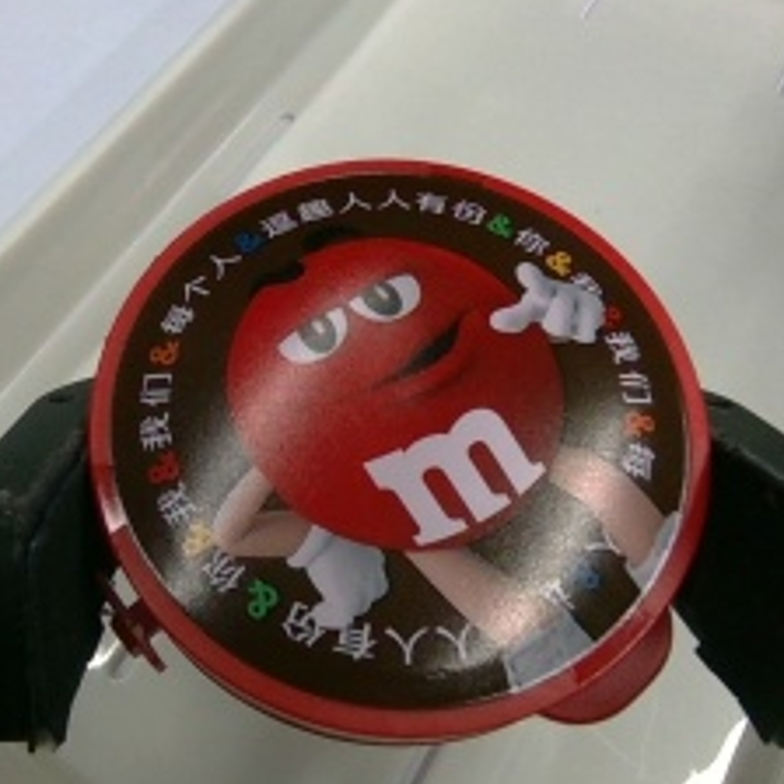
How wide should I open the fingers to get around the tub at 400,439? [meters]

Close to 0.056 m.

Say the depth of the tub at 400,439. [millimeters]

Maybe 68 mm.

